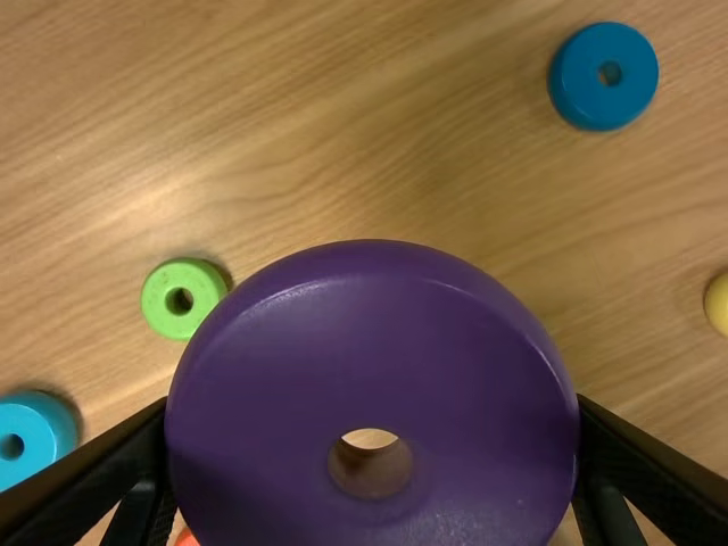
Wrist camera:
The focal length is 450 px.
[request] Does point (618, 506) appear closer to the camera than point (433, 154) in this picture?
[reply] yep
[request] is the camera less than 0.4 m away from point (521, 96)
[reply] yep
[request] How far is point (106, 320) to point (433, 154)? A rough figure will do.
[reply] 0.24 m
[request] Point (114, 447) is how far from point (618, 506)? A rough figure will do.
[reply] 0.08 m
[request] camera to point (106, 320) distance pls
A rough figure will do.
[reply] 0.29 m
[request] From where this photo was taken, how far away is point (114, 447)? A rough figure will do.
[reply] 0.07 m
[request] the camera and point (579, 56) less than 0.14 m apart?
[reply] nope
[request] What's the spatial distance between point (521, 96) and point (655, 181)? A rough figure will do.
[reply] 0.11 m
